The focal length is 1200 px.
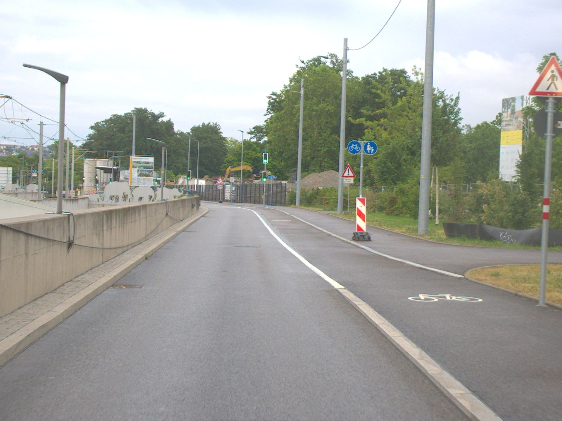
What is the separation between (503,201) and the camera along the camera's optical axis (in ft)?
151

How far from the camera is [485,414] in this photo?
319 inches

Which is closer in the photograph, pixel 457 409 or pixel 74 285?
pixel 457 409

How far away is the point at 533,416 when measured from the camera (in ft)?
25.8

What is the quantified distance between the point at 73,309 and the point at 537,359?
563 cm

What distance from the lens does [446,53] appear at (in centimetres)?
4040

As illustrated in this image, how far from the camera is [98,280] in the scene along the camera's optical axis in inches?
703

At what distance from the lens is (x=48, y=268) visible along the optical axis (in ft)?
48.6

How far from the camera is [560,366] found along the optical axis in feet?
33.4

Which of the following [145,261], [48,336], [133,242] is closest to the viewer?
[48,336]

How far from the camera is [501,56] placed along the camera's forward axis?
51.1 feet

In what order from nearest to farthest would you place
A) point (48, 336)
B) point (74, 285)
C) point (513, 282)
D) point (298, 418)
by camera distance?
point (298, 418)
point (48, 336)
point (74, 285)
point (513, 282)

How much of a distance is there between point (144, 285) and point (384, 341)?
737cm

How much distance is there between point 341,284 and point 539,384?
10.1 meters

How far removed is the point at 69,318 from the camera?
13460mm

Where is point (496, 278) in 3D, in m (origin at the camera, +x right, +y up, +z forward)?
(3.65, -1.14, 20.49)

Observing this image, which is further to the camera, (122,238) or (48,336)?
(122,238)

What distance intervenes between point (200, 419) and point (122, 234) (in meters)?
15.7

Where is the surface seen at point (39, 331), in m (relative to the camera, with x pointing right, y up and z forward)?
(-2.34, -1.17, 11.58)

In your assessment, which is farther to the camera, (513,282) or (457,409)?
(513,282)

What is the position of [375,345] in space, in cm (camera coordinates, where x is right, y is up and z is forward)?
(93, -133, 1187)

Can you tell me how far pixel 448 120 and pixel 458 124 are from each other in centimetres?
51

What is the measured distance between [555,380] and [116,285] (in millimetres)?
9694
